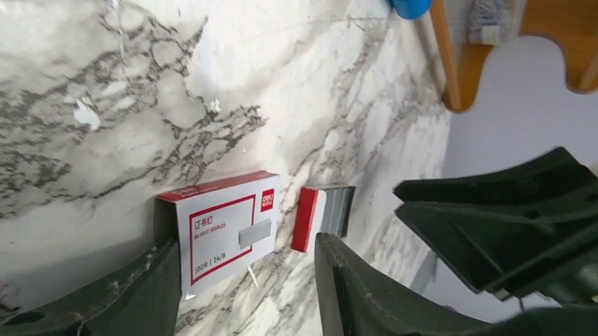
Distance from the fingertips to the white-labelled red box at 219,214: 1.8 cm.
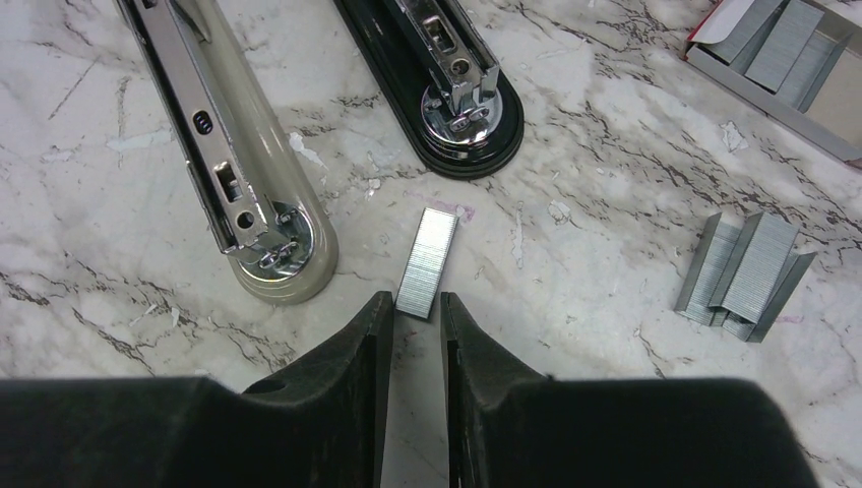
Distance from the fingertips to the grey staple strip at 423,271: 1.1 cm.
